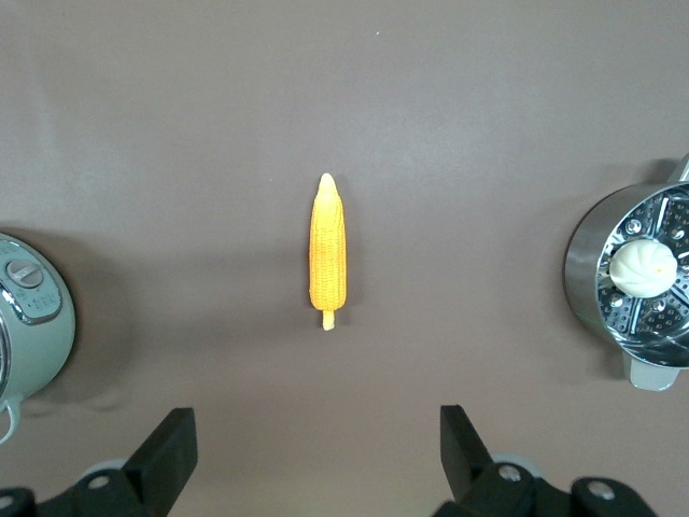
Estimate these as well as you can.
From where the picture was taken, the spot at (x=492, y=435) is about 0.62 metres away.
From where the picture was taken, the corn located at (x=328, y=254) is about 0.54 metres away.
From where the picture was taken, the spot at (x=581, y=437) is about 0.62 metres away.
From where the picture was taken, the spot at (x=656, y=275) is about 0.53 metres away.
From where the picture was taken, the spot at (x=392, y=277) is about 0.58 metres away.
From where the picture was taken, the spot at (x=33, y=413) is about 0.62 metres away.
